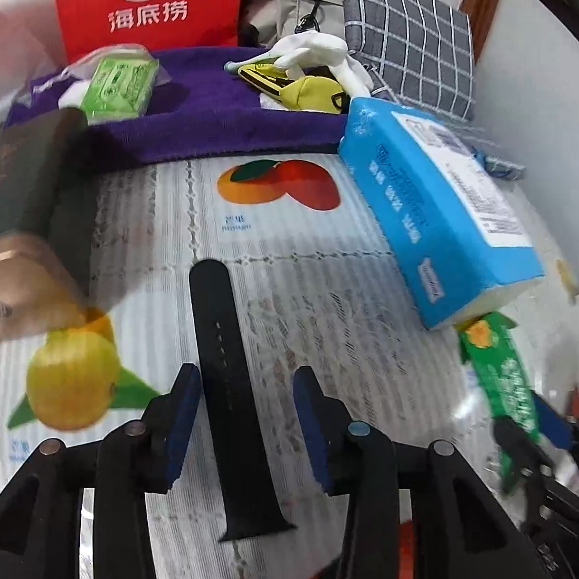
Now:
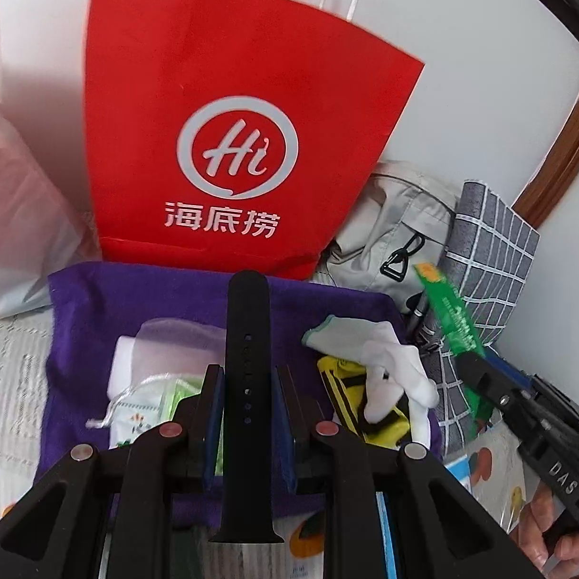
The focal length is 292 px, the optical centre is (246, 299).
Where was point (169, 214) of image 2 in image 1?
[112, 22]
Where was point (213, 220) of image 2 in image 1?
[141, 17]
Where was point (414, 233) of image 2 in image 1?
[314, 3]
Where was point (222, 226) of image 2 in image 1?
[148, 19]
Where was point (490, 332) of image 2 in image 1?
[453, 98]
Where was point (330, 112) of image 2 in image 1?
out of view
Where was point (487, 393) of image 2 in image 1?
moved
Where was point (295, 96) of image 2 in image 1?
out of view
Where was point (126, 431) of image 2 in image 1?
hidden
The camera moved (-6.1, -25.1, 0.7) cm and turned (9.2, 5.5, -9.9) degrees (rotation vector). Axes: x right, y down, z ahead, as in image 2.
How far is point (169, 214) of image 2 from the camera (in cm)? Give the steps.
Same point in image 1: (112, 22)
Lens distortion: too large to triangulate
Estimated depth ≈ 22.6 cm
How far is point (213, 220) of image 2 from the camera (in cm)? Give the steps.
Same point in image 1: (141, 17)
Lens distortion: too large to triangulate
Estimated depth ≈ 23.6 cm
